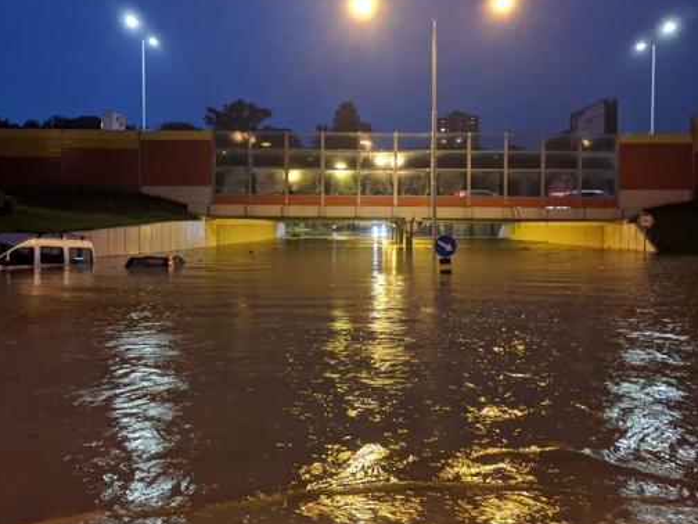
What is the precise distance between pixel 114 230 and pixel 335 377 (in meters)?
26.7

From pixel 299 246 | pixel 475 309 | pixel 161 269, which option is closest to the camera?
pixel 475 309

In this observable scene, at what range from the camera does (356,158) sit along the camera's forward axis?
49757 mm

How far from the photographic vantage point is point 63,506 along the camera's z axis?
5.35 m

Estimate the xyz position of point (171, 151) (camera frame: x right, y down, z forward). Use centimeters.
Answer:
(-1087, -673, 5024)

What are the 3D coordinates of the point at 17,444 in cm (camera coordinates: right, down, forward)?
(-267, 146, 669)

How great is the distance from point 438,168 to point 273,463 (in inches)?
1740

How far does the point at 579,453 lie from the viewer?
6.48 m

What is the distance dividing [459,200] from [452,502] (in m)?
45.0

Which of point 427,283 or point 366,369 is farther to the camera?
point 427,283

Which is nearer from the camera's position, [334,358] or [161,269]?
[334,358]

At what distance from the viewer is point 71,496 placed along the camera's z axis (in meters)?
5.52

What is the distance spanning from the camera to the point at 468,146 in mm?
49638

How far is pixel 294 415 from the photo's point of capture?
7654 mm

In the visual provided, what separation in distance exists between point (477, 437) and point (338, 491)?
5.72 feet

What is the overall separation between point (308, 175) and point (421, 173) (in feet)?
22.7

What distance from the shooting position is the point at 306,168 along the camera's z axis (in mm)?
50178

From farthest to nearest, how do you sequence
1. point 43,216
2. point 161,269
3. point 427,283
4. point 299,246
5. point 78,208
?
point 299,246 → point 78,208 → point 43,216 → point 161,269 → point 427,283

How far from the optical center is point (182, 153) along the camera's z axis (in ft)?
165

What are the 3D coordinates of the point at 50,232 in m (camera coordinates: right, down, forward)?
(-10.91, -1.09, 30.20)

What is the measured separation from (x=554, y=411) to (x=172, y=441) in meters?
3.56

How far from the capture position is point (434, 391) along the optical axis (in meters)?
8.67

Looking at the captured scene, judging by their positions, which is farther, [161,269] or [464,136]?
[464,136]
